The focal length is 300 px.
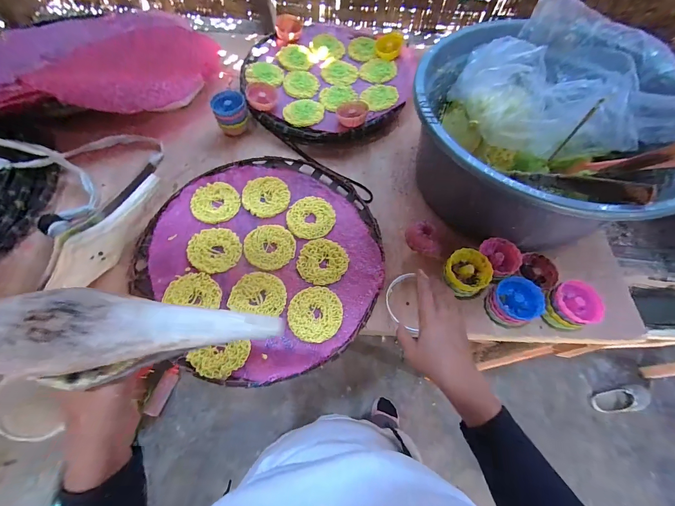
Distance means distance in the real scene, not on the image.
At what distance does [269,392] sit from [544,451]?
1.120 meters

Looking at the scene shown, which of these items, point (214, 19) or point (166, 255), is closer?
point (166, 255)

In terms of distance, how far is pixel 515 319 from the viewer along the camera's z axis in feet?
1.363

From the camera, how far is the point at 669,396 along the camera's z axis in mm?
1203

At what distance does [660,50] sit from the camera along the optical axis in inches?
18.36

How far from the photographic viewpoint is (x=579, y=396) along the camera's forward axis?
47.50 inches

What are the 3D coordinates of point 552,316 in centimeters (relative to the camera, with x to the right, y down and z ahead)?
(30.9, 9.1, 42.6)

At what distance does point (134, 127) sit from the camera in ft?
1.880

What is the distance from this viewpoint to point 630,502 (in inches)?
43.27

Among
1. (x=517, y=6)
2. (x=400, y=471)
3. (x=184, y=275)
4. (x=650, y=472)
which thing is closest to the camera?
(x=400, y=471)

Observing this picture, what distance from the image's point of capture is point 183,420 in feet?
3.763

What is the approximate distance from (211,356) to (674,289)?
1089mm

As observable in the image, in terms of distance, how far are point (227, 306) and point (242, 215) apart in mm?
162

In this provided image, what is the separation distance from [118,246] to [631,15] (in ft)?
4.618

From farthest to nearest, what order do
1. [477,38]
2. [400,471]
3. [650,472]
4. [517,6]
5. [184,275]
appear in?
[650,472], [517,6], [477,38], [184,275], [400,471]

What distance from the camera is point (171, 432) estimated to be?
1133mm

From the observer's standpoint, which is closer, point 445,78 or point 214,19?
point 445,78

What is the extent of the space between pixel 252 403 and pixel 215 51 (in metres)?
1.213

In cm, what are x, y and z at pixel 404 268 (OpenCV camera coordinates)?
(11.0, 2.5, 48.4)

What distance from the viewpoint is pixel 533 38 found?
1.721 feet

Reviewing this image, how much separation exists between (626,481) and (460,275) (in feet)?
4.586

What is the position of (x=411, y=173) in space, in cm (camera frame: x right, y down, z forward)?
(14.6, -15.6, 58.4)

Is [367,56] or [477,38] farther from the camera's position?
[367,56]
